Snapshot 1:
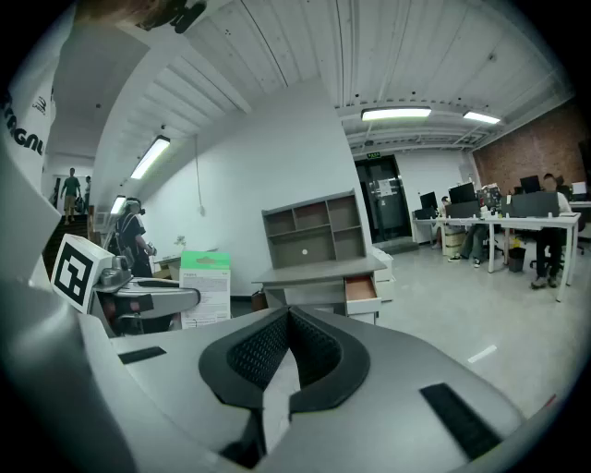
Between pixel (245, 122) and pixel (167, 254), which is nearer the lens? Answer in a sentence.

Comparing pixel (167, 254) with pixel (245, 122), the nearer to the camera is pixel (245, 122).

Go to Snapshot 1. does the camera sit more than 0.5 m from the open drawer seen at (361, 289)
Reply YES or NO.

YES.

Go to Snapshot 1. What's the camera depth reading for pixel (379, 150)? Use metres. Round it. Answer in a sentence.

From where the picture was taken, pixel (379, 150) is about 2.9 m away.

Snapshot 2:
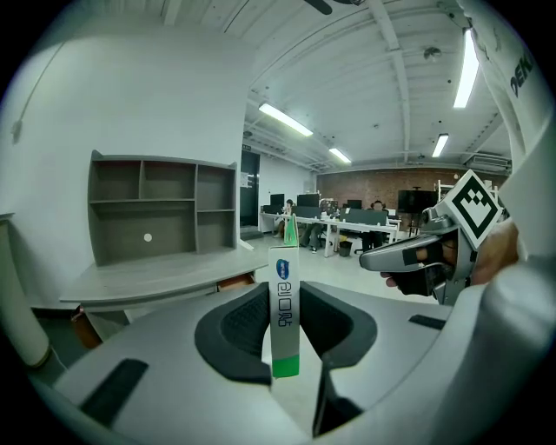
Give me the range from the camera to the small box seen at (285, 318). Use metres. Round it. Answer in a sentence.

From the lens, the small box seen at (285, 318) is about 0.1 m away.

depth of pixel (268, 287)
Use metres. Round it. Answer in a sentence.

Looking through the camera, pixel (268, 287) is about 0.1 m away.

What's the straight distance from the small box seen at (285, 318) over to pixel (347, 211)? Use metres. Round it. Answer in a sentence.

A straight line from the small box seen at (285, 318) to pixel (347, 211) would be 2.4 m long.

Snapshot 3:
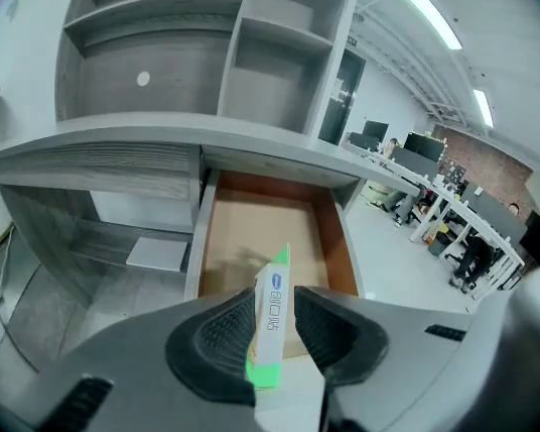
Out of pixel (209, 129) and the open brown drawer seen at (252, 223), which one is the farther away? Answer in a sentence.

Of pixel (209, 129) and the open brown drawer seen at (252, 223), the one farther from the camera is the open brown drawer seen at (252, 223).

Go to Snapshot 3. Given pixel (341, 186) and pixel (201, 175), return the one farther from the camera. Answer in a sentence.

Between pixel (341, 186) and pixel (201, 175), the object deeper in the scene is pixel (341, 186).

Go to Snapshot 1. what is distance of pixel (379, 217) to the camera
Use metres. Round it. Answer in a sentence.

The camera is separated from pixel (379, 217) by 3.4 m.

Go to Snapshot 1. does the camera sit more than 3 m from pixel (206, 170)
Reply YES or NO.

NO.

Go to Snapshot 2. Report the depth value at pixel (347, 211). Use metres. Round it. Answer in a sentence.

The camera depth at pixel (347, 211) is 2.2 m.

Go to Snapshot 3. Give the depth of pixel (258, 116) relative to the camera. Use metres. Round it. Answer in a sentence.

The z-distance from the camera to pixel (258, 116) is 0.5 m.

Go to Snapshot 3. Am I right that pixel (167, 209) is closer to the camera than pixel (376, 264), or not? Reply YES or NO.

YES.

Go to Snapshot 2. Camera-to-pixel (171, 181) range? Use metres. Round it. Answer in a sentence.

Pixel (171, 181) sits 0.7 m from the camera.

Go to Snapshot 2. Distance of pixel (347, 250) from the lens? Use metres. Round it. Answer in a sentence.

Seen from the camera, pixel (347, 250) lies at a depth of 2.5 m.

